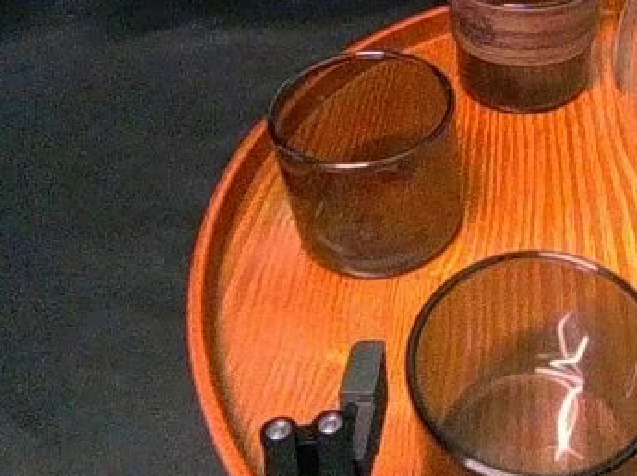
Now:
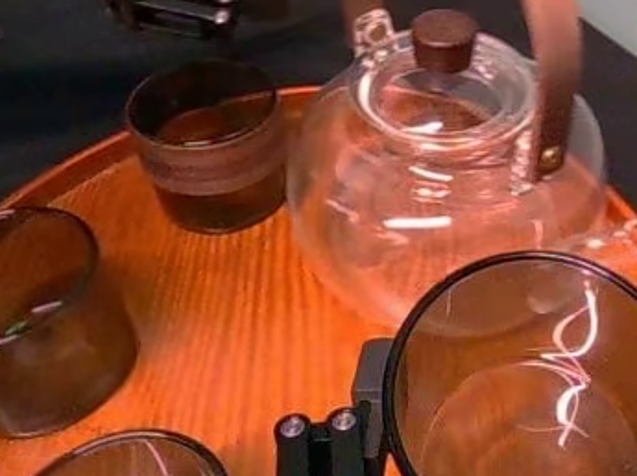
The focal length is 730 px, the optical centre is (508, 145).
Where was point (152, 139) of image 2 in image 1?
[479, 0]
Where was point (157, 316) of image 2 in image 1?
[475, 183]
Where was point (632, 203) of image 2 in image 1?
out of view
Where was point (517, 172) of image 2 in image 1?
out of view
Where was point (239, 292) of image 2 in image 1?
[553, 167]
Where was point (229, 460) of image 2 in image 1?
hidden
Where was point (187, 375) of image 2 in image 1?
[515, 239]
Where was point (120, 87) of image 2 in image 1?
out of view
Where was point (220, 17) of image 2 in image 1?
out of view
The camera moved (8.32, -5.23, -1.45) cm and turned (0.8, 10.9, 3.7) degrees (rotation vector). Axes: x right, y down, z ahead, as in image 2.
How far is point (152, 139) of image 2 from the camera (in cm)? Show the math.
Match in image 1: (479, 0)
Lens distortion: small
With the camera's turn undone = (479, 0) rotated by (-0.8, -10.9, -3.7) degrees = (328, 14)
Parallax in x = 328 - 152 = 176 px
Pixels from centre = 328 - 508 = -180 px
Depth = (focal length × move right - pixels from centre × move ahead) / parallax = (730 × 8.32 - (-180) × (-1.45)) / 176 = (6073.6 - 261) / 176 = 5812.6 / 176 = 33.0 cm
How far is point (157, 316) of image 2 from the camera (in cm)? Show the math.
Match in image 1: (475, 183)
Lens distortion: small
With the camera's turn undone = (475, 183) rotated by (-0.8, -10.9, -3.7) degrees = (336, 201)
Parallax in x = 336 - 157 = 179 px
Pixels from centre = 336 - 508 = -172 px
Depth = (focal length × move right - pixels from centre × move ahead) / parallax = (730 × 8.32 - (-172) × (-1.45)) / 179 = (6073.6 - 249.4) / 179 = 5824.2 / 179 = 32.5 cm
